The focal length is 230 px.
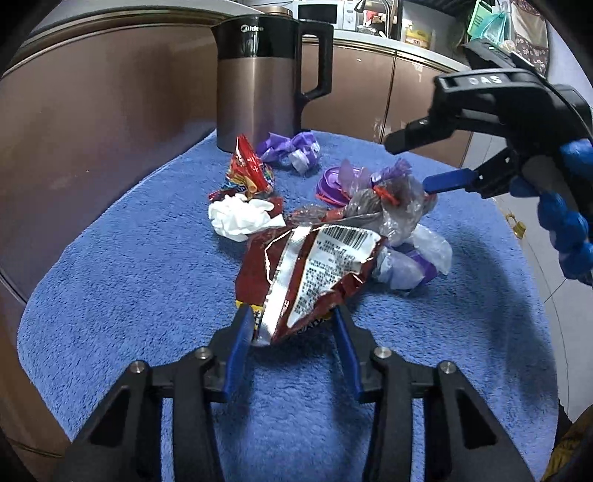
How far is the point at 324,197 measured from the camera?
25.3cm

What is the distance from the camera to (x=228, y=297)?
163 mm

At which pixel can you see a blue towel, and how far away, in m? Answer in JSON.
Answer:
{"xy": [122, 282], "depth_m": 0.163}

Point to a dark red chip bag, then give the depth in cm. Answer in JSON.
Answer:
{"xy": [308, 271], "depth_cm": 13.3}

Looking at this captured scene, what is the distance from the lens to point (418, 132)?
0.400 feet

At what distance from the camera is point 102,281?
159 mm

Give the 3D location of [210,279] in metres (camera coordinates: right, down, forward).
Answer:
(-0.066, 0.024, 0.173)

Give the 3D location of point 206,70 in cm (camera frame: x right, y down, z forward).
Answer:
(-18.3, -37.8, 34.3)

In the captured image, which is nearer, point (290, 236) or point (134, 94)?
point (290, 236)

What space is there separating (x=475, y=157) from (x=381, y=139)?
18.87 inches

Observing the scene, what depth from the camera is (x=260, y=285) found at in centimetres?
13.3

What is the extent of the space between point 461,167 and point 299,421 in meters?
1.269

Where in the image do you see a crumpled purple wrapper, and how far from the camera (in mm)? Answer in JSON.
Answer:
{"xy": [293, 150], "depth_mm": 281}

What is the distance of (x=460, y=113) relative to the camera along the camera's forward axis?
92mm

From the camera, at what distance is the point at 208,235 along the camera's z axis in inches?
8.24

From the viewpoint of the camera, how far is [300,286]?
0.419ft

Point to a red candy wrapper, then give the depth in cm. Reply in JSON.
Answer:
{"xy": [248, 171], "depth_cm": 20.5}

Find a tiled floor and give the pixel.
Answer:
(549, 282)

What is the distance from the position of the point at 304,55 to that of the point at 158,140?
861 mm

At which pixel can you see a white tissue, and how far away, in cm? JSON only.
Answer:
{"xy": [237, 217], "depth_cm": 18.6}

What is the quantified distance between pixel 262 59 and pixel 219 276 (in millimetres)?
306

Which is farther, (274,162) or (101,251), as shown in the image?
(274,162)

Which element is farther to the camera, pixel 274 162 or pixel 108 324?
pixel 274 162
